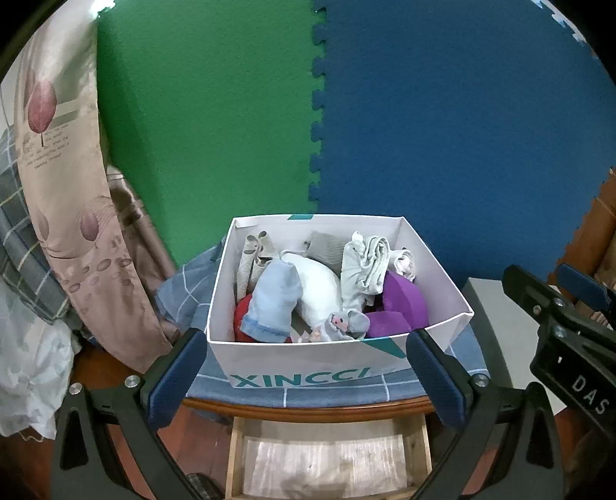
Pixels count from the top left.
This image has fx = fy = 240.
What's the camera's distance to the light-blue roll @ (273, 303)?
25.8 cm
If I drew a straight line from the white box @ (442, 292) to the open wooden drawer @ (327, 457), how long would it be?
37.3 cm
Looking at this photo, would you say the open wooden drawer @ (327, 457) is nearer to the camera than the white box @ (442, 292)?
no
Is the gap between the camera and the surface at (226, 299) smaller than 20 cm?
no
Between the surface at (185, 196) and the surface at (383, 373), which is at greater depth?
the surface at (185, 196)
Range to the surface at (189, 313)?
53.4 cm
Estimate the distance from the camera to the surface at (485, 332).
38.7 cm
